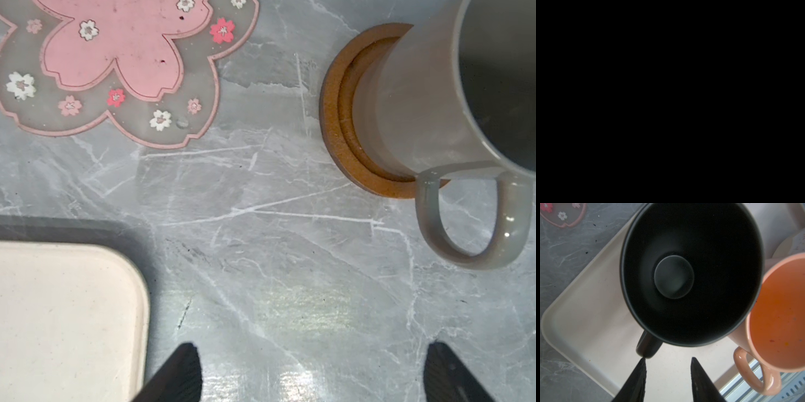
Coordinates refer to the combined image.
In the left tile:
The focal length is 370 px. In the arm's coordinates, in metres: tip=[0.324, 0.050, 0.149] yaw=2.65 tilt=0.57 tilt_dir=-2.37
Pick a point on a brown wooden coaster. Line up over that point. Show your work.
Brown wooden coaster: pixel (340, 117)
Where the gripper would land: (265, 255)
Gap right in the image ≈ 0.046 m
Gap up in the image ≈ 0.080 m
Image right, in the arm's axes = (cos(yaw), sin(yaw)) = (cos(2.65), sin(2.65)) = (-0.882, 0.472)
Image up, in the arm's axes = (-sin(yaw), cos(yaw)) = (-0.472, -0.882)
Move = gap right × image right + gap up × image up = 0.046 × (-0.882, 0.472) + 0.080 × (-0.472, -0.882) = (-0.078, -0.049) m
Target = tip + move = (0.324, 0.050) + (-0.078, -0.049) = (0.246, 0.001) m
Length of the move = √((-0.078)² + (-0.049)²) = 0.092 m
Lined up before moving (within 0.02 m)? 0.092 ≥ 0.02, so no
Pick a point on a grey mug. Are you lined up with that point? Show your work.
Grey mug: pixel (528, 70)
Where the gripper would land: (265, 255)
Gap right in the image ≈ 0.127 m
Gap up in the image ≈ 0.094 m
Image right, in the arm's axes = (cos(yaw), sin(yaw)) = (cos(2.65), sin(2.65)) = (-0.882, 0.472)
Image up, in the arm's axes = (-sin(yaw), cos(yaw)) = (-0.472, -0.882)
Move = gap right × image right + gap up × image up = 0.127 × (-0.882, 0.472) + 0.094 × (-0.472, -0.882) = (-0.156, -0.023) m
Target = tip + move = (0.324, 0.050) + (-0.156, -0.023) = (0.168, 0.027) m
Length of the move = √((-0.156)² + (-0.023)²) = 0.158 m
Lined up (within 0.02 m)? 0.158 ≥ 0.02, so no
